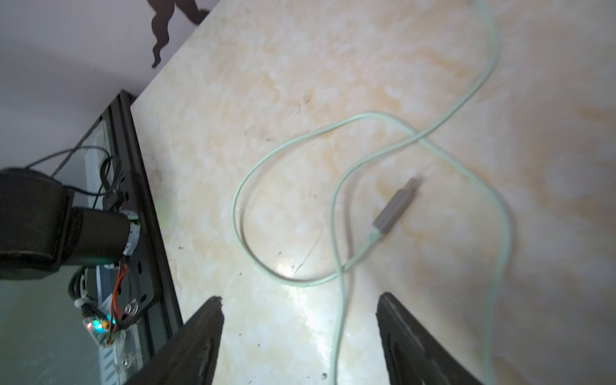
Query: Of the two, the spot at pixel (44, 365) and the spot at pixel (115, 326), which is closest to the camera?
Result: spot at pixel (115, 326)
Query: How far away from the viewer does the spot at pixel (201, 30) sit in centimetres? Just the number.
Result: 37.5
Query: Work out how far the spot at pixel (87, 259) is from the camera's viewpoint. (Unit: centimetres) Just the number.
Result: 24.4
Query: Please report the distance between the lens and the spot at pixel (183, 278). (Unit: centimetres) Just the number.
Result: 24.5
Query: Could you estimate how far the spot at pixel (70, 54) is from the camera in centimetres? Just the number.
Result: 37.7
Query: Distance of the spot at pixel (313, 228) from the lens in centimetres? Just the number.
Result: 19.6
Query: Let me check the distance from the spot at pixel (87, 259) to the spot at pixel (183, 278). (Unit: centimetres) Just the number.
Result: 11.0
